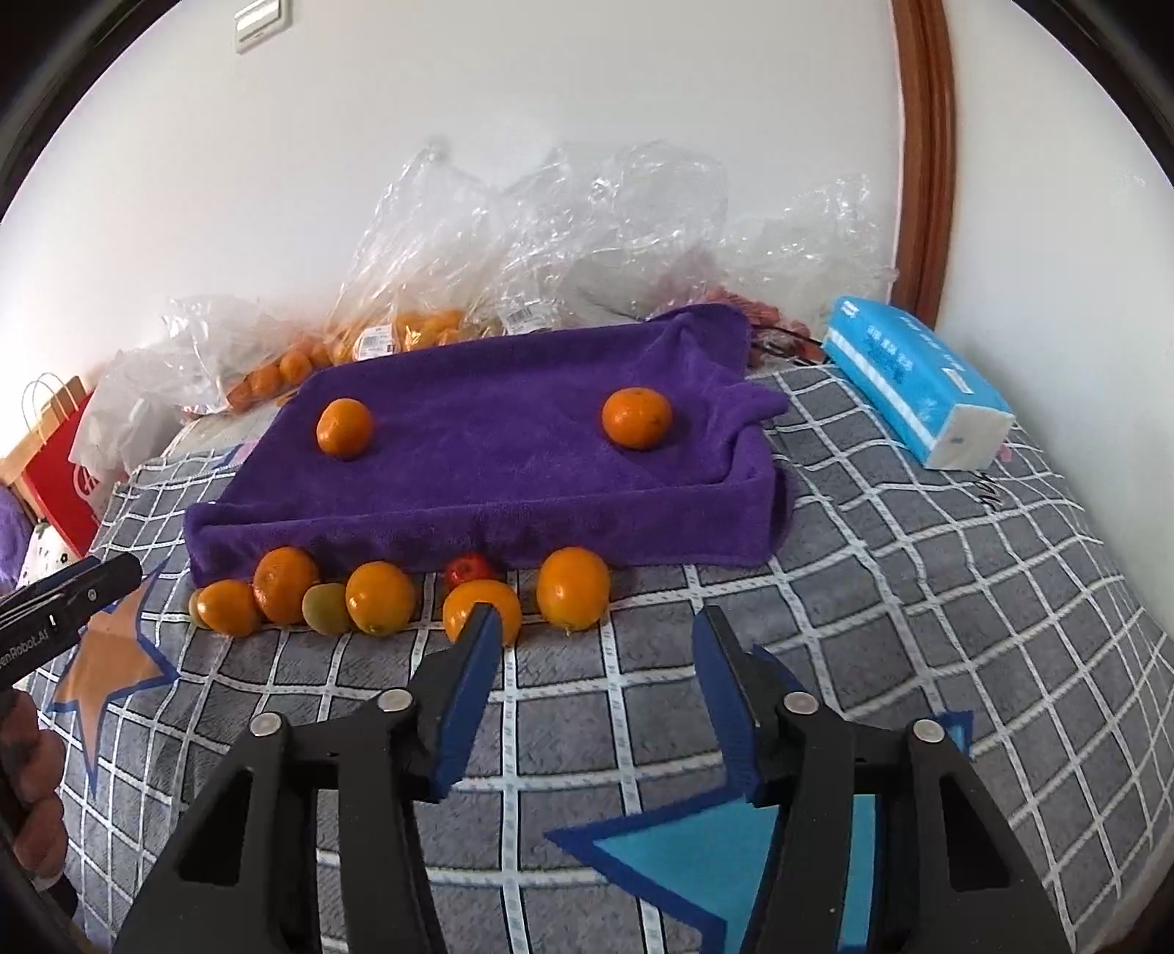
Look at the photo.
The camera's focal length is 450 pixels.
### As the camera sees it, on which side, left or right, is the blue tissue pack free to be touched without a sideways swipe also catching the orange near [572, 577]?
right

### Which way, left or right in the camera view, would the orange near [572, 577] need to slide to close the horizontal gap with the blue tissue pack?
right

